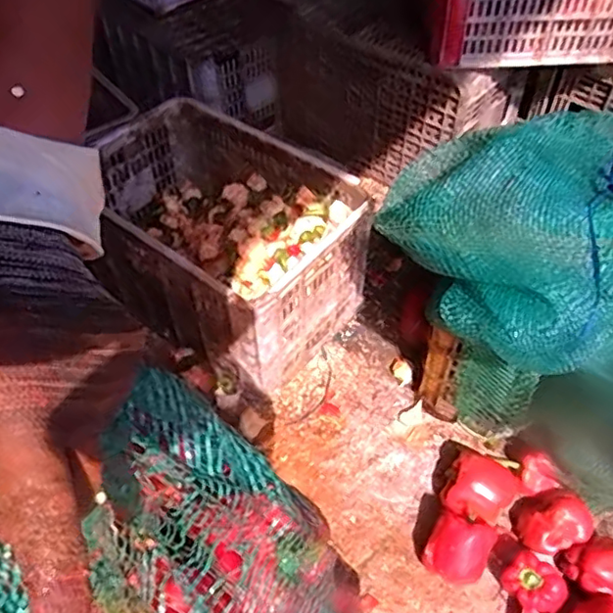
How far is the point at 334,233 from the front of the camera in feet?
3.470

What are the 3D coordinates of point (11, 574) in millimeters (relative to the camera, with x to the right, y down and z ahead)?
(-124, 112, 254)

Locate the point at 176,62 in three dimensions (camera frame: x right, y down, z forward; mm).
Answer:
(-308, -580, 1434)

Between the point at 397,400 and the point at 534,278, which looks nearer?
the point at 534,278

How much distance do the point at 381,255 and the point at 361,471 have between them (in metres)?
0.518

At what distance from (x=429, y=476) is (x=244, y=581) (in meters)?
0.744

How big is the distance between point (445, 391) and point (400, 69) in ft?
2.253

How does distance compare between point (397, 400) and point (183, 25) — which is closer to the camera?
point (397, 400)

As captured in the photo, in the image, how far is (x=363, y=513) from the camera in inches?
39.10

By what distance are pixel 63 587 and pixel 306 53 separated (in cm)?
144.2

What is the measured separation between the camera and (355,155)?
60.40 inches

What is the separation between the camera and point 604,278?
645mm

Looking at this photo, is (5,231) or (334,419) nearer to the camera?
(5,231)

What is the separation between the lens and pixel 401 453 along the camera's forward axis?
1.068 m

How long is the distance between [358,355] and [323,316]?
115mm

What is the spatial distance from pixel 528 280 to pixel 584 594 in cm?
55.5

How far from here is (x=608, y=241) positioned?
66.9 cm

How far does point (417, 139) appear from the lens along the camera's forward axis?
1380 mm

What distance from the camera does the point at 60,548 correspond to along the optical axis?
180 mm

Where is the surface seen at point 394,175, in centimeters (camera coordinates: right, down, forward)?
(21.8, -32.5, 150.4)

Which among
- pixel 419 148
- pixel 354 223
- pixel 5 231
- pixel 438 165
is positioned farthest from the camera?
pixel 419 148

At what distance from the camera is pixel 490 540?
91.6 cm

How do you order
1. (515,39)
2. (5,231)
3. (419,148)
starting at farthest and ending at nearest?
(419,148), (515,39), (5,231)
